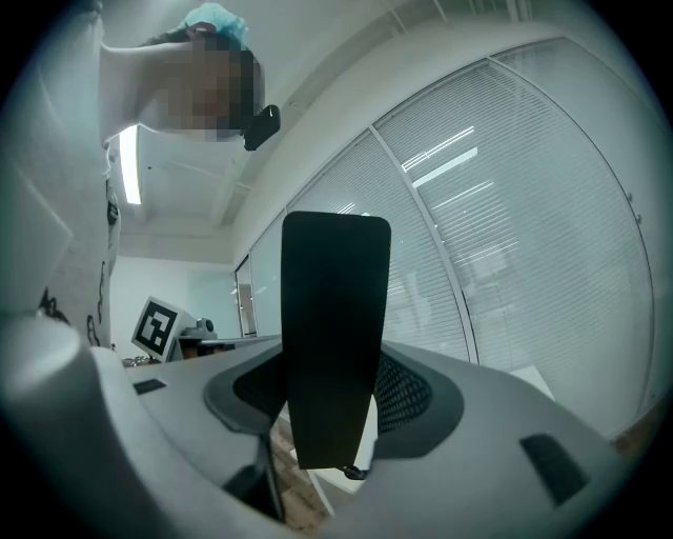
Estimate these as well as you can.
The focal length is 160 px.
Quick one: depth of the handset at (334, 346)? (in m) Number only.
Answer:
0.08
Estimate the distance from the camera to the surface at (477, 342). (in m) Number only.
Answer:
0.52
Tell me the distance from the viewpoint to the surface at (217, 266). (in m) Number only.
Answer:
2.58
Depth to the surface at (473, 267), please. (in m) Number only.
Answer:
0.56
Using depth, how far is the surface at (218, 177) from the handset at (334, 346)? (in m) Number only.
Answer:
3.02
is the camera less than 0.87 metres away from the surface at (276, 225)
Answer:
No.
Where along the depth axis is the surface at (218, 177), counting from the camera? (in m) Number only.
Answer:
1.96
Depth check: which is nearer the camera, the surface at (240, 260) or the surface at (355, 187)?
Answer:
surface at (355, 187)
